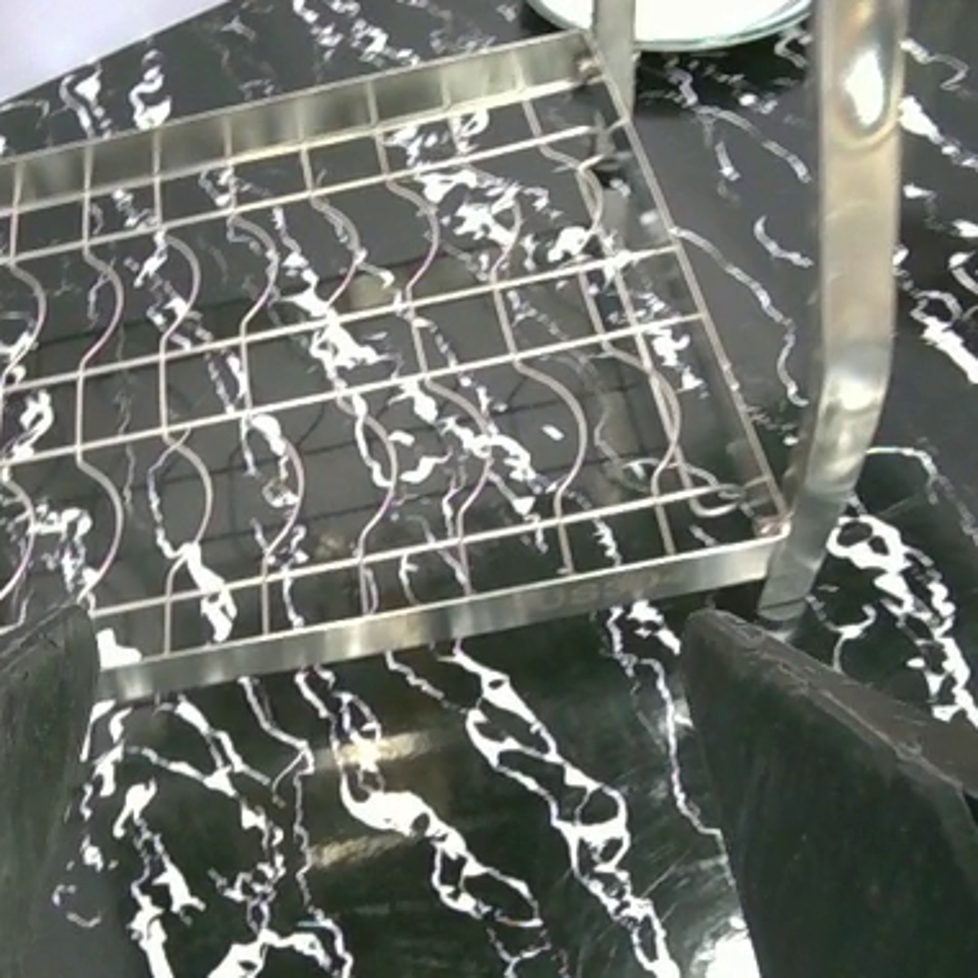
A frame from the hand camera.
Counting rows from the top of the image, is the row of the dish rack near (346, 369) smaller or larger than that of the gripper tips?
smaller

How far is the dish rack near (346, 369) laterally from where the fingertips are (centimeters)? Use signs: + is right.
-3.1

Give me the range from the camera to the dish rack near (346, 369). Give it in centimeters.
49.2

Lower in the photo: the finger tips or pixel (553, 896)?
pixel (553, 896)

